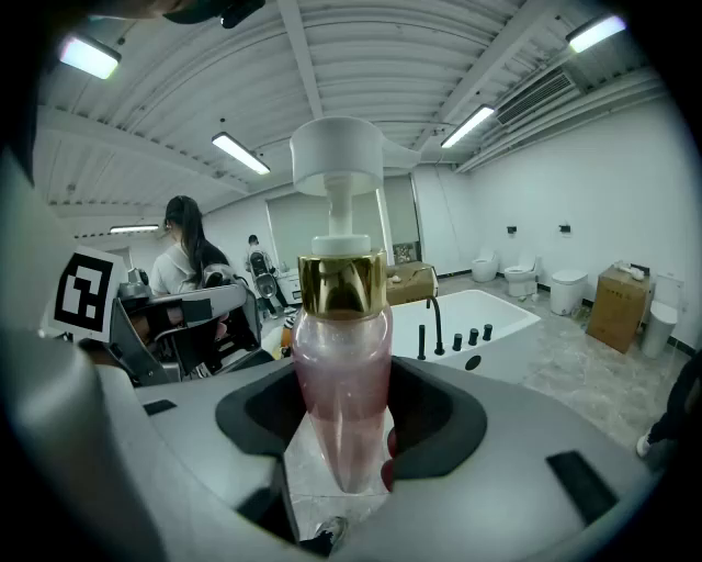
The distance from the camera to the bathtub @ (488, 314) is 117.7 centimeters.
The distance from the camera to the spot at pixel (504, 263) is 283.6 centimeters.
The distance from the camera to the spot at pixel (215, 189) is 272.2 centimeters.
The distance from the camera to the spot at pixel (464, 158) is 288.5 centimeters.
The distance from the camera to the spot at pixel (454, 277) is 362.1 centimeters.
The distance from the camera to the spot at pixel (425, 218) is 349.7 centimeters.
